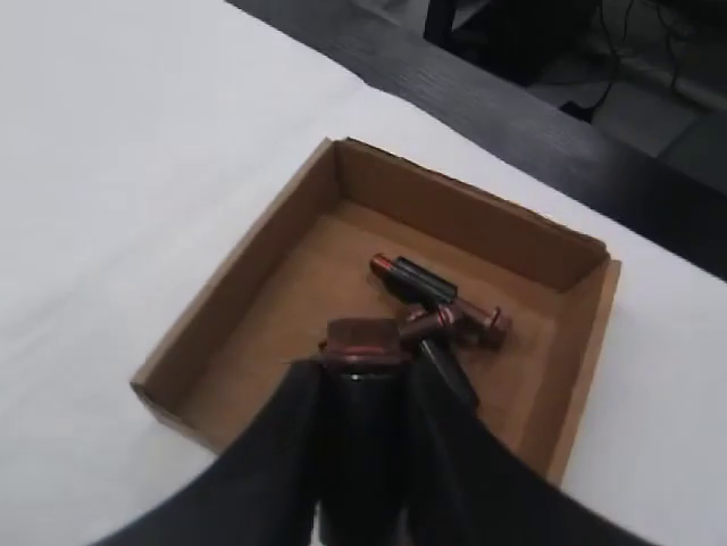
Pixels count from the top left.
Which of the two, the cardboard box seen at <477, 213> or pixel <588, 183>, is further from the camera? Format: JSON

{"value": "pixel <588, 183>"}

Which of the two, pixel <111, 121> or pixel <214, 26>, is further from the camera? Format: JSON

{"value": "pixel <214, 26>"}

Which of the two, pixel <141, 431> or pixel <282, 160>, is further from the camera? Format: JSON

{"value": "pixel <282, 160>"}

Which of the two, pixel <103, 342> or pixel <362, 236>, is further from the camera? Format: JSON

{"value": "pixel <362, 236>"}

If you stretched a string from pixel <588, 183> straight to the cardboard box seen at <477, 213>, how long would it be? (Unit: cm) Format: JSON

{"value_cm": 10.5}

I'd like to know the distance between pixel <103, 342> and pixel <362, 236>. (Unit: cm) Format: JSON

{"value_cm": 13.5}

